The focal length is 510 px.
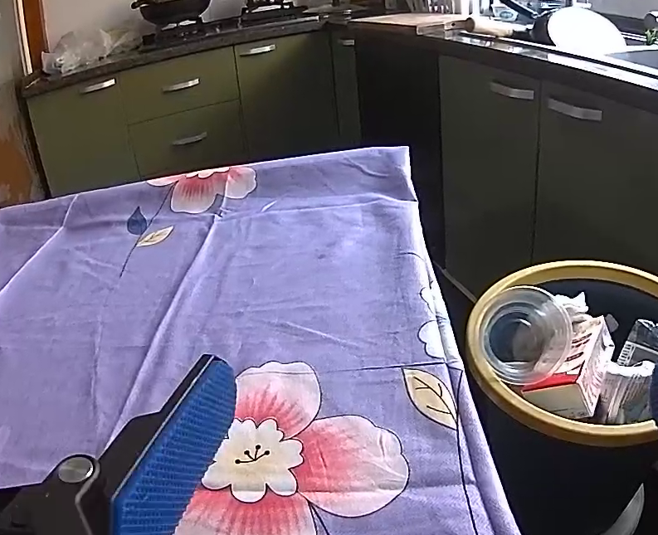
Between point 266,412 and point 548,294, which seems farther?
point 548,294

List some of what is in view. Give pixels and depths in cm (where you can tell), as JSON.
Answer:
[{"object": "clear plastic cup", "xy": [524, 335]}, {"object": "carton", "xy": [578, 376], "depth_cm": 36.0}]

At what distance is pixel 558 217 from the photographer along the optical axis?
3.051 feet

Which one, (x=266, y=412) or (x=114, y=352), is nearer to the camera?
(x=266, y=412)

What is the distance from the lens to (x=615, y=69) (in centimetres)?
72.0

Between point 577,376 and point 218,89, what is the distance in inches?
72.49

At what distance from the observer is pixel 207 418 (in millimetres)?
107

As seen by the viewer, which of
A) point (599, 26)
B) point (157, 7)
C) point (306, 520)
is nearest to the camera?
point (306, 520)

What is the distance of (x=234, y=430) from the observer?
1.042 feet

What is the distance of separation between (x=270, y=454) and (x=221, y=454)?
0.03m

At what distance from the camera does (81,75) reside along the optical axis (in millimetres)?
1710

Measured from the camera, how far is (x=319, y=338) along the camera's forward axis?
1.265 ft

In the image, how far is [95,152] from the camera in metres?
1.86

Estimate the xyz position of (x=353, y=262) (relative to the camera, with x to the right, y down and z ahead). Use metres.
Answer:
(0.023, -0.005, 0.469)

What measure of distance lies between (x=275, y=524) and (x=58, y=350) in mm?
270

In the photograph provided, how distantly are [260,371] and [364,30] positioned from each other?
138.3 centimetres

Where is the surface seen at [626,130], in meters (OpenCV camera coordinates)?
(0.462, -0.214, 0.688)

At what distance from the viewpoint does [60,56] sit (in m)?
1.82
